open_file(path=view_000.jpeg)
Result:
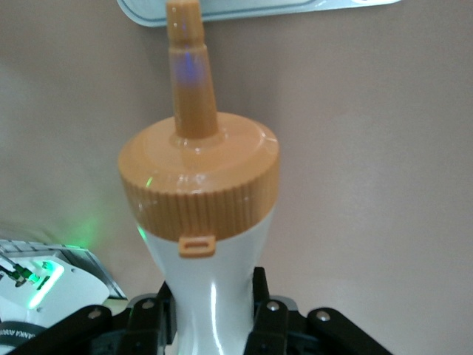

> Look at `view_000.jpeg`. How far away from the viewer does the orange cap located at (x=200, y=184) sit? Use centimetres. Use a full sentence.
The depth of the orange cap located at (x=200, y=184) is 8.0 cm.
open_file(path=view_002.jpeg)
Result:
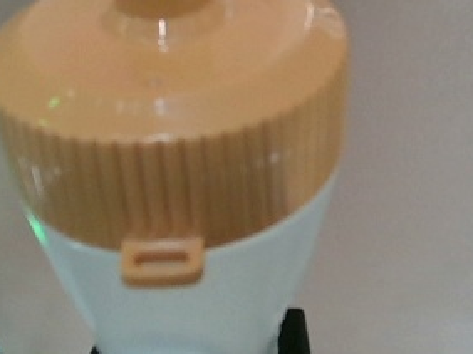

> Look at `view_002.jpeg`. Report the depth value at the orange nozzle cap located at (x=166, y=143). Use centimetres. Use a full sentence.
The scene depth at the orange nozzle cap located at (x=166, y=143) is 8.0 cm.
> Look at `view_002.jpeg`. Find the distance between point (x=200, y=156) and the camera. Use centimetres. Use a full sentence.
Relative to the camera, point (x=200, y=156) sits at a depth of 8.2 cm.
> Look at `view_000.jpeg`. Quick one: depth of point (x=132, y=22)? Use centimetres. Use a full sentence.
In camera coordinates, point (x=132, y=22) has a depth of 23.7 cm.
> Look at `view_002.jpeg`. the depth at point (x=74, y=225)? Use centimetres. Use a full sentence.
The distance from the camera to point (x=74, y=225) is 9.0 cm.
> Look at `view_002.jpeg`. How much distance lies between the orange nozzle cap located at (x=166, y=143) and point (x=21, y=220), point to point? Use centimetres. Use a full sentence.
The straight-line distance between the orange nozzle cap located at (x=166, y=143) and point (x=21, y=220) is 42.2 cm.
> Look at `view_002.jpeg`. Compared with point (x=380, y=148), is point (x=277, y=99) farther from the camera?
Nope.
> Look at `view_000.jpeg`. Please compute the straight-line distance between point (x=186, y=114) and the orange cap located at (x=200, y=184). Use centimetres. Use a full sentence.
The distance of point (x=186, y=114) from the orange cap located at (x=200, y=184) is about 4.1 cm.
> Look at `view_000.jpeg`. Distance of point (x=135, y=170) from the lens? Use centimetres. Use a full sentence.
Seen from the camera, point (x=135, y=170) lies at a depth of 8.6 cm.
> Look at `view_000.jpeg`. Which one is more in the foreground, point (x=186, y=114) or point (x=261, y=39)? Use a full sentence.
Between point (x=186, y=114) and point (x=261, y=39), the lens is nearest to point (x=186, y=114).
